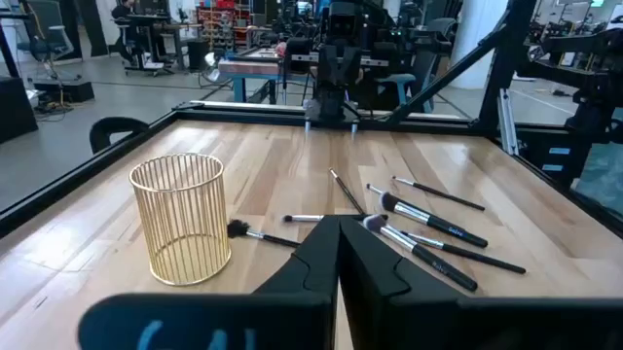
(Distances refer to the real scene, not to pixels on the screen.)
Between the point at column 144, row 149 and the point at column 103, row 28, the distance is 5.38 metres.
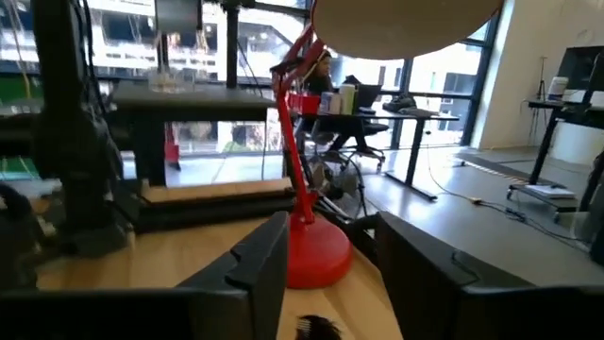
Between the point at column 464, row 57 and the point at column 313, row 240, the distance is 4.99 metres.
